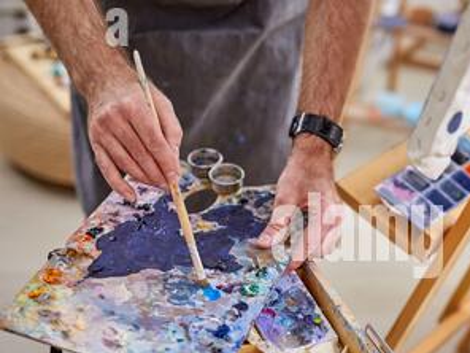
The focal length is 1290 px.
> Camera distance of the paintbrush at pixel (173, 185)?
Roughly 1.53 meters.
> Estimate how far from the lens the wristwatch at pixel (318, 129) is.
Roughly 1.66 meters.
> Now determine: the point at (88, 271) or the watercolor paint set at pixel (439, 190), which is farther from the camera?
The watercolor paint set at pixel (439, 190).
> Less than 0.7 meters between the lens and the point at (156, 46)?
Nope.
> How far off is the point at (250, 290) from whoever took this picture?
Roughly 1.50 meters.
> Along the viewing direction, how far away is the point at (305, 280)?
Roughly 1.56 meters.
